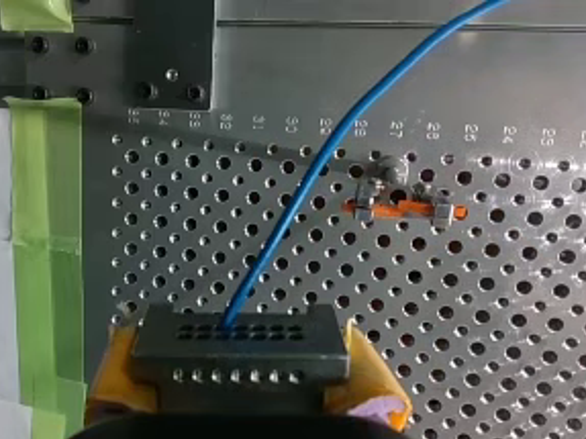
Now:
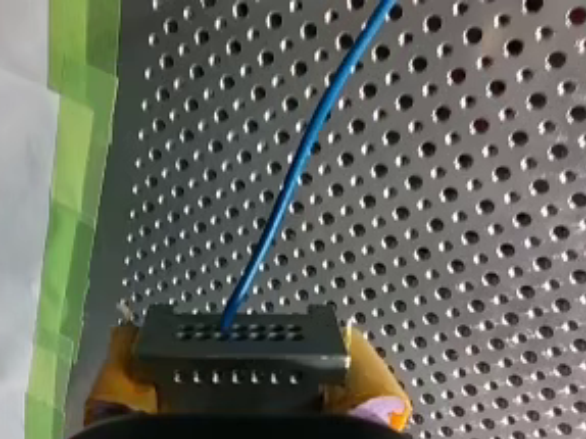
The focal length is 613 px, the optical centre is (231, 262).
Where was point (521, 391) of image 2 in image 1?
out of view
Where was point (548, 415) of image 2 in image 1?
out of view
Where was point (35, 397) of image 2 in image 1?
out of view
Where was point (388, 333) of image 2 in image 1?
out of view
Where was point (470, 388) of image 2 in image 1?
out of view
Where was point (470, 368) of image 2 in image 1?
out of view
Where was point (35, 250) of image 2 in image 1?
out of view
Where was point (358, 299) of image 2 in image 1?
out of view
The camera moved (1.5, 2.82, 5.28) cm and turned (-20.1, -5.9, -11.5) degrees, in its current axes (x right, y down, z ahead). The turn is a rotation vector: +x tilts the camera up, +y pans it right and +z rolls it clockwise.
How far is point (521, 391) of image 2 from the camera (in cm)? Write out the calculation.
In image 1: out of view, so can't triangulate
Estimated depth ≈ 38.4 cm
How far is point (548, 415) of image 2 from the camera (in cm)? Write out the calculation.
In image 1: out of view, so can't triangulate
Estimated depth ≈ 38.5 cm
